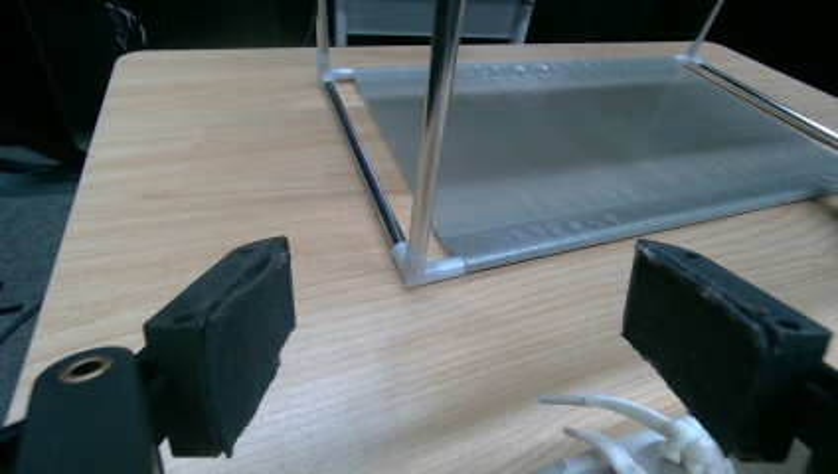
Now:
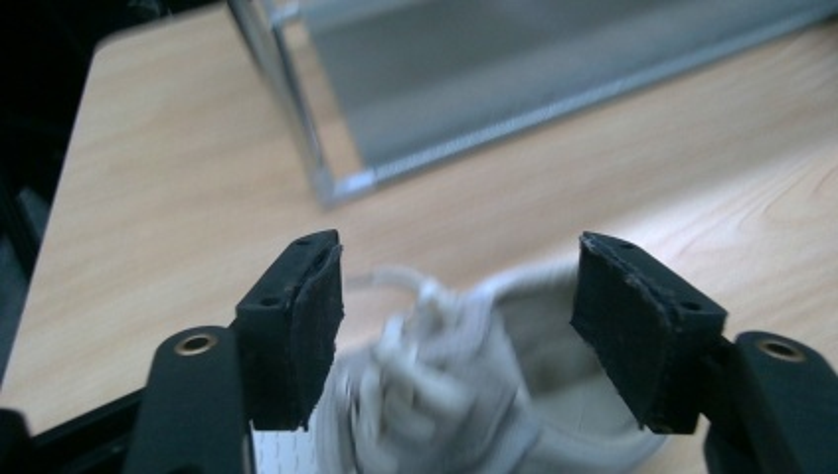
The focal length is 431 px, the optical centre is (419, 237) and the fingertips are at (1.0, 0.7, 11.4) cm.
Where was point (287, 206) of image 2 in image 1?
[363, 275]
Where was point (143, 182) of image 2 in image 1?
[186, 216]
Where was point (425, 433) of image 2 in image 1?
out of view
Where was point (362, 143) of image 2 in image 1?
[441, 224]
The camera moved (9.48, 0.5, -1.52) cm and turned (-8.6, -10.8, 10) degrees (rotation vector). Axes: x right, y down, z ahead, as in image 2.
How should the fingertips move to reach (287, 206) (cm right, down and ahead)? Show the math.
Same point in image 1: (363, 275)
Lens distortion: small
Corrected for the turn = (363, 275) rotated by (8.6, 10.8, -10) degrees = (446, 212)
Parallax in x = 446 - 287 = 159 px
Pixels from centre = 446 - 419 = 27 px
Depth = (focal length × move right - pixels from centre × move ahead) / parallax = (431 × 9.48 - 27 × (-1.52)) / 159 = (4085.88 - (-41.04)) / 159 = 4126.92 / 159 = 26.0 cm
Right of the camera = (x - centre x) × depth / focal length = (287 - 419) × 26.0 / 431 = -8.0 cm
Down from the camera = (y - centre y) × depth / focal length = (206 - 237) × 26.0 / 431 = -1.9 cm
From the fingertips = (right, down, depth) - fingertips = (-8.0, -1.9, 26.0) - (1.0, 0.7, 11.4) = (-9.0, -2.6, 14.6) cm
Between the fingers? no
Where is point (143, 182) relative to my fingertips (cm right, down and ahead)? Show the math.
Same point in image 1: (186, 216)
Lens distortion: small
Corrected for the turn = (186, 216) rotated by (8.6, 10.8, -10) degrees = (275, 186)
Parallax in x = 275 - 143 = 132 px
Pixels from centre = 275 - 419 = -144 px
Depth = (focal length × move right - pixels from centre × move ahead) / parallax = (431 × 9.48 - (-144) × (-1.52)) / 132 = (4085.88 - 218.88) / 132 = 3867 / 132 = 29.3 cm
Right of the camera ≈ -19.0 cm
Down from the camera ≈ -3.8 cm
From the fingertips = (right, down, depth) - fingertips = (-19.0, -3.8, 29.3) - (1.0, 0.7, 11.4) = (-20.0, -4.5, 17.9) cm
Between the fingers? no
